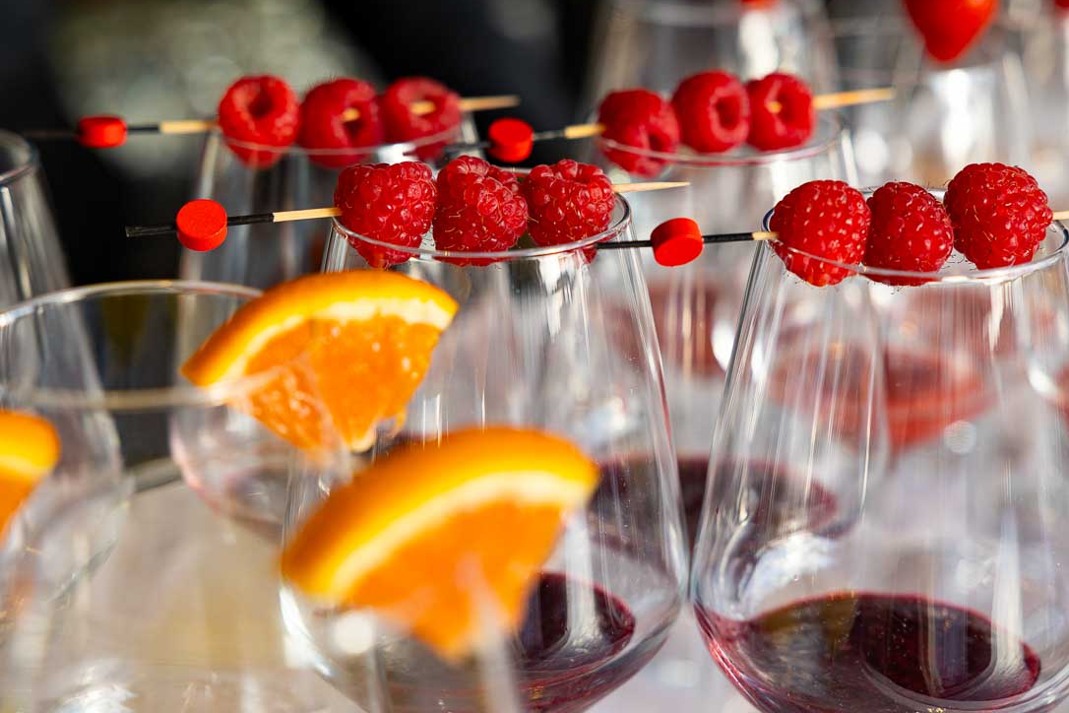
Compare the real-world size of the glass rim seen at (937, 276) and the wooden skewer stick seen at (336, 211). Which is larger?
Answer: wooden skewer stick
Can you tell how far the fruit garnish seen at (444, 533) is from the camera? Give it in cm. Leave out the unit.
Answer: 31.3
From this photo, how wide is the red raspberry seen at (997, 215)? Give it in cm. Leave out the unit.
Answer: 2.0
